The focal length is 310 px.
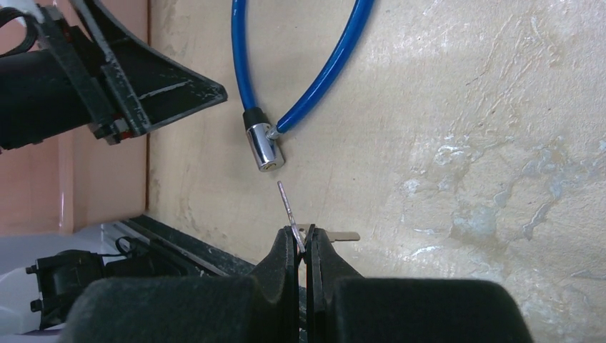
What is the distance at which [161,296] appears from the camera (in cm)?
3.3

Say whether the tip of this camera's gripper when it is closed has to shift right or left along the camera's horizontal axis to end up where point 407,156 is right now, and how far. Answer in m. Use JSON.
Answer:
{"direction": "right", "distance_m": 0.070}

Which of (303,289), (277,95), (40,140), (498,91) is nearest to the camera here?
(303,289)

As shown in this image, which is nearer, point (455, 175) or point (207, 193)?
point (455, 175)

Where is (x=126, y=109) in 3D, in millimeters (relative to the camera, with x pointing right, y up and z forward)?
(-125, 45, 211)

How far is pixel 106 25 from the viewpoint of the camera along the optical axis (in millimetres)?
205

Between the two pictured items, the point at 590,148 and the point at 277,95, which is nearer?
the point at 590,148

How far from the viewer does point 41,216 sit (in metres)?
0.41

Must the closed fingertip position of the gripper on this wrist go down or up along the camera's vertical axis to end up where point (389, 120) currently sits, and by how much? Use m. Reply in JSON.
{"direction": "up", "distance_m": 0.065}

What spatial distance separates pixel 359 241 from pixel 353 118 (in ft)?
0.31

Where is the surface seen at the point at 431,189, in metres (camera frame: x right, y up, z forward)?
(0.080, -0.009, 0.202)

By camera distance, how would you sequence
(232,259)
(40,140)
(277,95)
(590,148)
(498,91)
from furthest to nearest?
(232,259), (277,95), (40,140), (498,91), (590,148)

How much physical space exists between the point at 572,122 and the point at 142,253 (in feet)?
1.82

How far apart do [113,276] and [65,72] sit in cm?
33.2

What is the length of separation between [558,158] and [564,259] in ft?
0.17

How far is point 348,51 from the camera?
0.765 ft

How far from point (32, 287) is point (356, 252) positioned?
386mm

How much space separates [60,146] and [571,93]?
52.6 cm

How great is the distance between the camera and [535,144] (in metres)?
0.16

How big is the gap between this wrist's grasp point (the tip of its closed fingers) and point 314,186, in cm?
12.2

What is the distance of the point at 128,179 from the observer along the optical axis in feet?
1.58

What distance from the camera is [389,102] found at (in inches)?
8.64

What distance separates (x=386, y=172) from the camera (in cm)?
22.3

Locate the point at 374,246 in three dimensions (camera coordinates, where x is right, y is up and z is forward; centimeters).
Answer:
(4.9, -5.2, 23.2)

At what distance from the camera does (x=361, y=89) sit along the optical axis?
0.768ft

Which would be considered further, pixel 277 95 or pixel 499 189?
pixel 277 95

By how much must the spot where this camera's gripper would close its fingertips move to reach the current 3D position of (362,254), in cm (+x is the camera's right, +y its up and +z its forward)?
(4.3, -3.4, 9.1)
